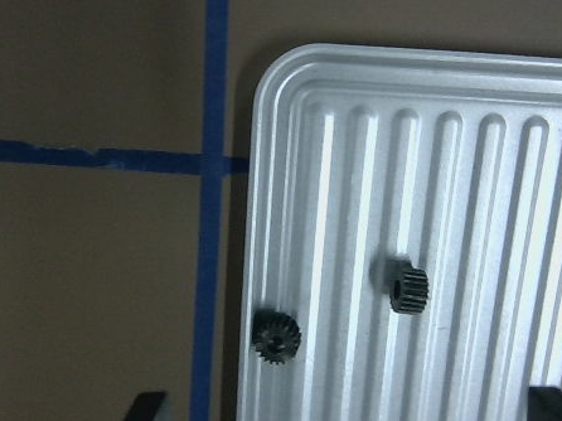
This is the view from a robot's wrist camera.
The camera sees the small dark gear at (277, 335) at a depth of 28.2 centimeters.
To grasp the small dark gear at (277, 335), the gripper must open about 2.3 centimeters.
